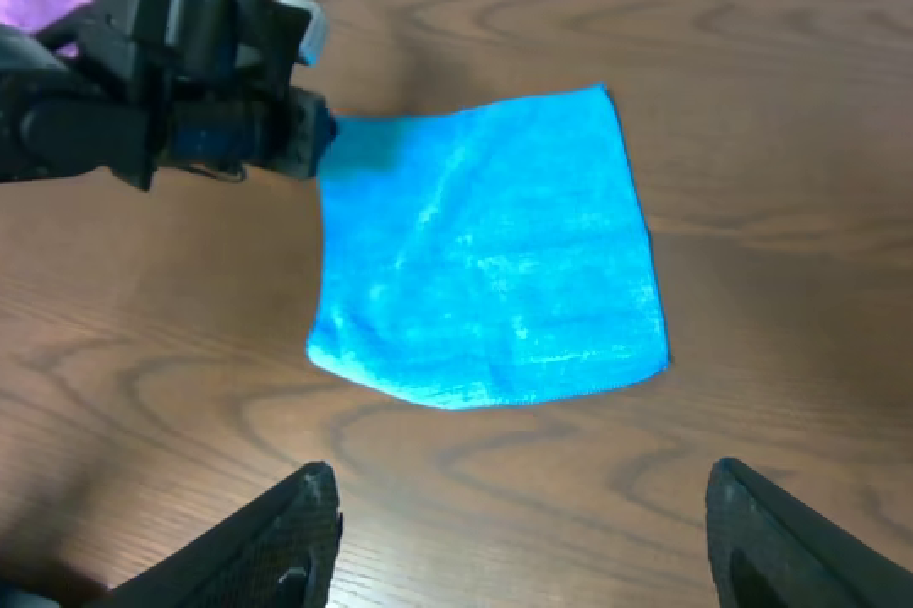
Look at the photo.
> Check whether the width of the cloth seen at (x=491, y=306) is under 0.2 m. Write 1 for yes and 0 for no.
0
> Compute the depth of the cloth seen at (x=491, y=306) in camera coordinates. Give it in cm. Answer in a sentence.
The distance from the camera to the cloth seen at (x=491, y=306) is 47.2 cm.
